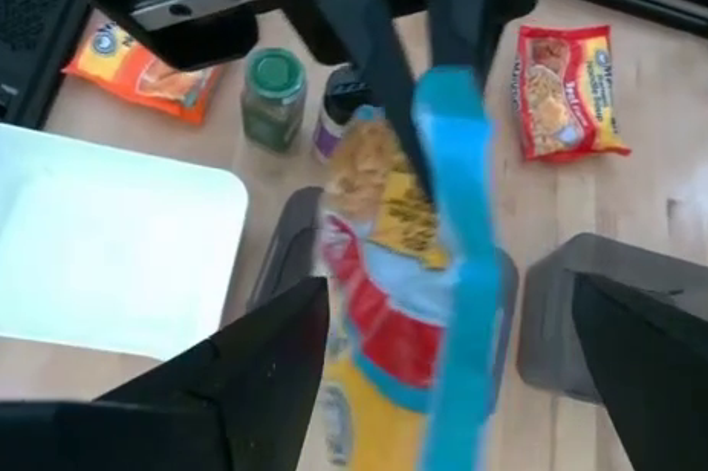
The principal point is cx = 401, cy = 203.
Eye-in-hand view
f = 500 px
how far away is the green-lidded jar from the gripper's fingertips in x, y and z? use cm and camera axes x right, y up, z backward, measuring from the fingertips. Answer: (-10.5, 9.8, -25.7)
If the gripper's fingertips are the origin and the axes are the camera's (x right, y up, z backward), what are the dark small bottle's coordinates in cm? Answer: (-5.3, 10.0, -26.7)
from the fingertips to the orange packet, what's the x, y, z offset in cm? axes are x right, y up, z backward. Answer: (-23.8, 13.9, -31.7)
